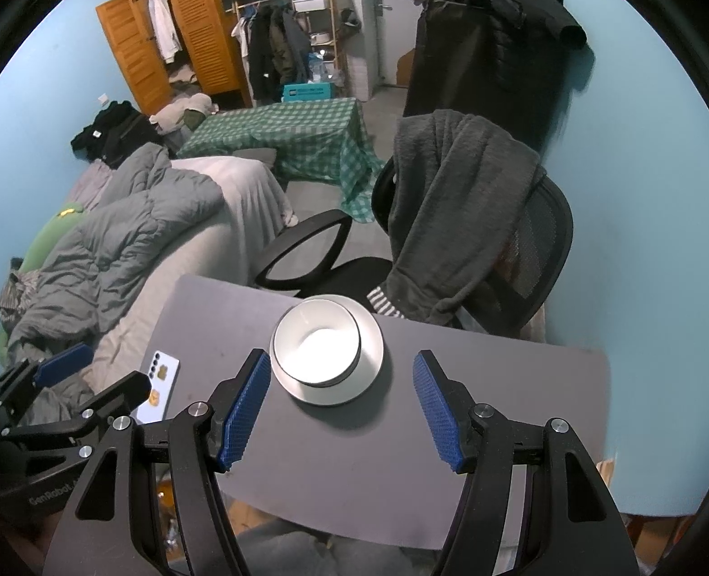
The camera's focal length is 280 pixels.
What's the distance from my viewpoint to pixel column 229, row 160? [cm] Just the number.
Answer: 104.9
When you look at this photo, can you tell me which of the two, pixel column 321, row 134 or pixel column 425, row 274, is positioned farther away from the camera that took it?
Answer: pixel column 321, row 134
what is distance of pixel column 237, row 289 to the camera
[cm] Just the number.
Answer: 48.4
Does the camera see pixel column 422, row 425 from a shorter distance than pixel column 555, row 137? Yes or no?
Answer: Yes.
